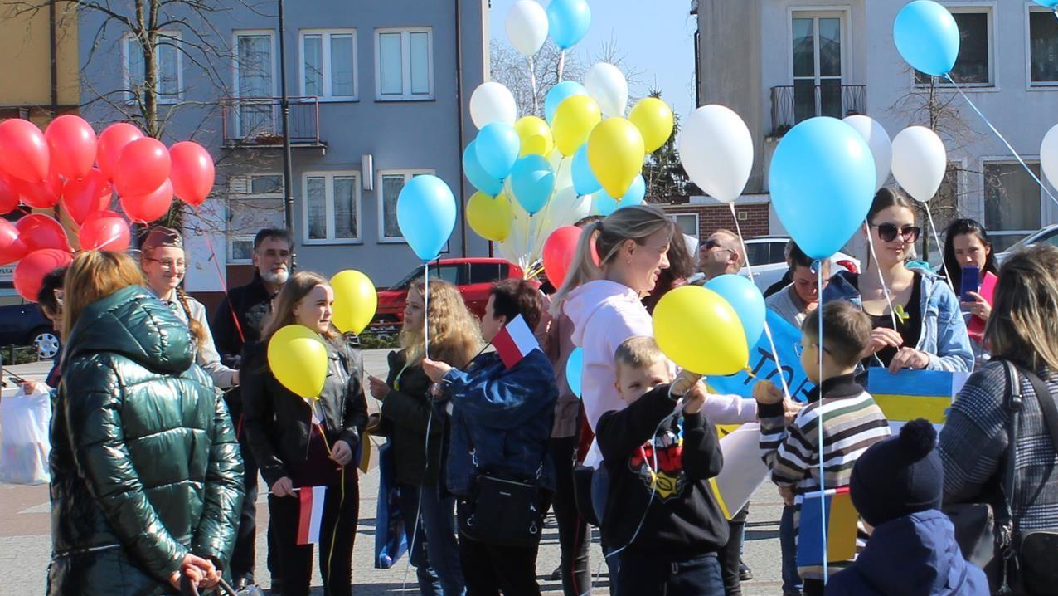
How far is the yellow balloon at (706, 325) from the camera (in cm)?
560.9
